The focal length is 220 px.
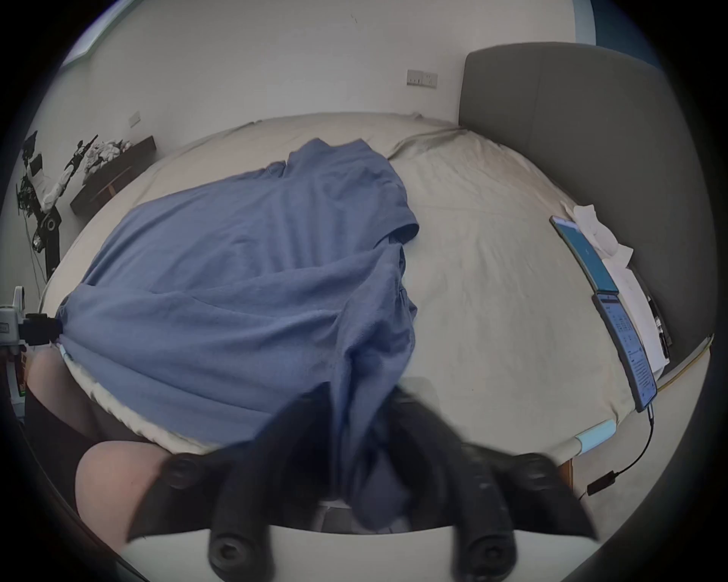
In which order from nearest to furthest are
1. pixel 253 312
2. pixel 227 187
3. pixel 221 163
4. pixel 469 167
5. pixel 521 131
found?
pixel 253 312
pixel 227 187
pixel 469 167
pixel 221 163
pixel 521 131

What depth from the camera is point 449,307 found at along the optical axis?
0.16m

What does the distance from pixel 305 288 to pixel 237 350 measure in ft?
0.21

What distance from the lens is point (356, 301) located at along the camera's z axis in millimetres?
137

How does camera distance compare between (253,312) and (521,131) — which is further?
(521,131)

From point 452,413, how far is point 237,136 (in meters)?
1.16

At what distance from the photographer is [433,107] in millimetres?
936

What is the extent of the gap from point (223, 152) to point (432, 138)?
664 mm

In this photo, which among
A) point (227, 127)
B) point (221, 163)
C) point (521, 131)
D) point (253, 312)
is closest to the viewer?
point (253, 312)

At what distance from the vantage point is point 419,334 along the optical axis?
146mm

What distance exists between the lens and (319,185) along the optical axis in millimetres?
253

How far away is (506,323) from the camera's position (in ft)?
0.49

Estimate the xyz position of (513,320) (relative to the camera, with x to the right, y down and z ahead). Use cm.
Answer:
(12.6, 2.4, 15.2)

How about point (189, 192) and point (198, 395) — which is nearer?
point (198, 395)

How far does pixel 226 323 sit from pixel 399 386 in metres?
0.12

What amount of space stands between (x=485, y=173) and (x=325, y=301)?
429mm

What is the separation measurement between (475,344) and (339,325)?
98mm

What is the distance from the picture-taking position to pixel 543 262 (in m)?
0.20

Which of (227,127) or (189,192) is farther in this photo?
(227,127)

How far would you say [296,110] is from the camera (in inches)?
37.79

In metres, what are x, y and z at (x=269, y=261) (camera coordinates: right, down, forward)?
(-0.083, -0.026, 0.175)

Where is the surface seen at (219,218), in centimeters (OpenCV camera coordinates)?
(-18.6, -9.4, 22.7)

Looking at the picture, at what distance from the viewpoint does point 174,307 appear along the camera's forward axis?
0.14 metres
